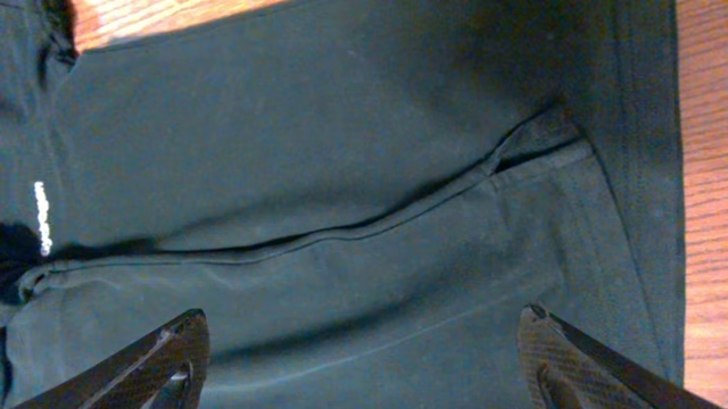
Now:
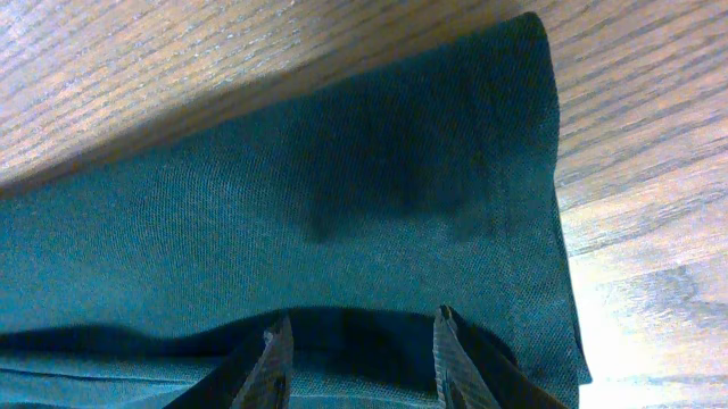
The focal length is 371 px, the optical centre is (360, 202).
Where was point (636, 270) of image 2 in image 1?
[716, 385]
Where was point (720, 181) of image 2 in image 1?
out of view
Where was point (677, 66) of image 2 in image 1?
out of view
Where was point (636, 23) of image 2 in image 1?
out of view
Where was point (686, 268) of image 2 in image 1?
out of view
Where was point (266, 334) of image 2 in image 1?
on the gripper
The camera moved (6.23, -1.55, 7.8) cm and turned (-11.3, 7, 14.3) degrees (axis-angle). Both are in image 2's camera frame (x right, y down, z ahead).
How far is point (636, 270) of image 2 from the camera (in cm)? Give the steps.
Same point in image 1: (716, 385)
Lens distortion: small
Corrected for the turn = (716, 385) rotated by (11.3, -7, -14.3) degrees = (644, 216)
Disparity in y = 216 - 270 = -54 px
Pixels from centre = 216 - 202 = 14 px
Depth = (focal length * move down - pixels from centre * move ahead) / disparity = (371 * (-1.55) - 14 * 7.8) / (-54) = (-575.05 - 109.2) / (-54) = -684.25 / (-54) = 12.7 cm
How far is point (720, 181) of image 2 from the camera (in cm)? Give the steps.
Same point in image 1: out of view, so can't triangulate
Depth by eye ≈ 11.1 cm
